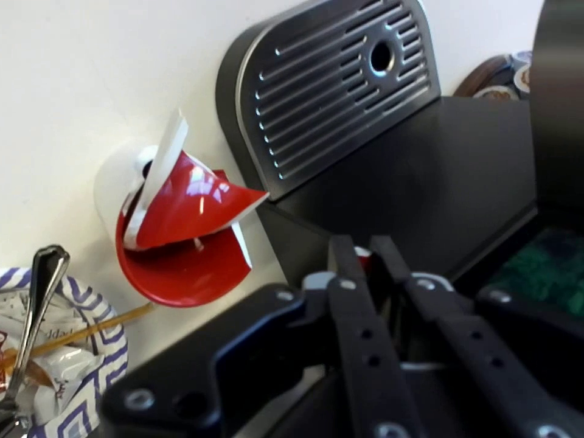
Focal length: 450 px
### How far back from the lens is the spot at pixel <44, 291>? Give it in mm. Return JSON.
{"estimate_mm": 274}

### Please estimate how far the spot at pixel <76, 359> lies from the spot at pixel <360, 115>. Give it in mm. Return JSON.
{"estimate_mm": 290}

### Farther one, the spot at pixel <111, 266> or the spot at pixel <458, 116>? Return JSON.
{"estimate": "spot at pixel <458, 116>"}

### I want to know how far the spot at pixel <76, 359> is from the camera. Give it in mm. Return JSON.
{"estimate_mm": 313}

